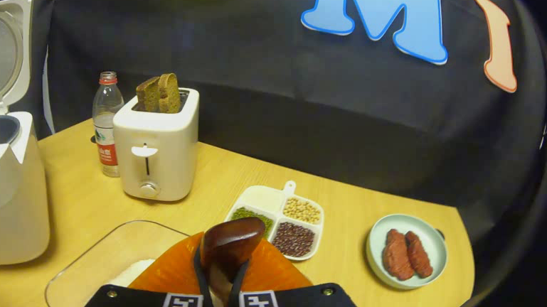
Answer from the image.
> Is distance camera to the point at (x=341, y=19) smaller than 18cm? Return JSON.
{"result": false}
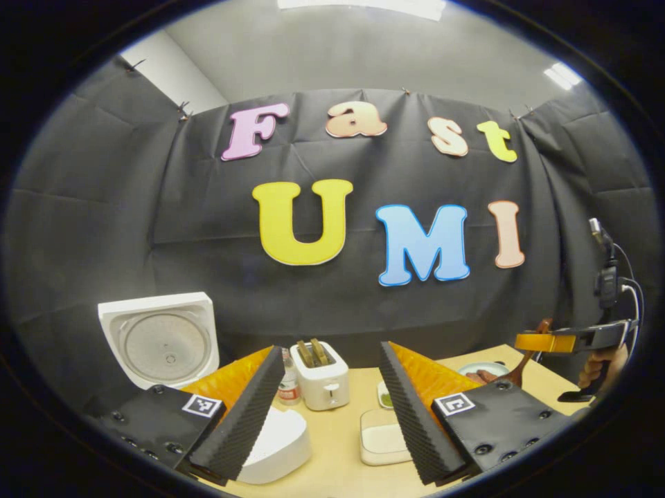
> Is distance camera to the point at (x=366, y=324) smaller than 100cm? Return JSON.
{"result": true}
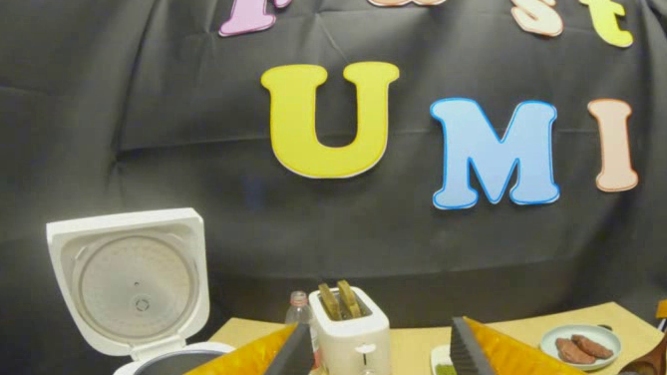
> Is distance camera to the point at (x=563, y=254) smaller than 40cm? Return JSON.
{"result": false}
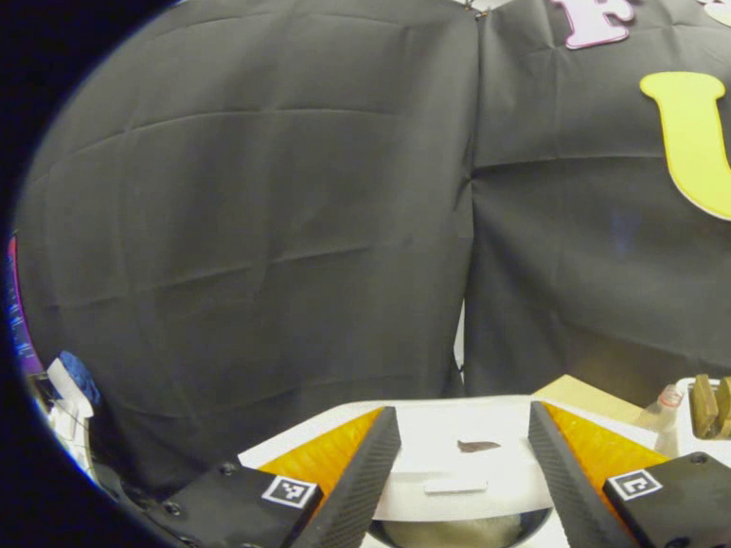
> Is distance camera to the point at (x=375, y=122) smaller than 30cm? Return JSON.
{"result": false}
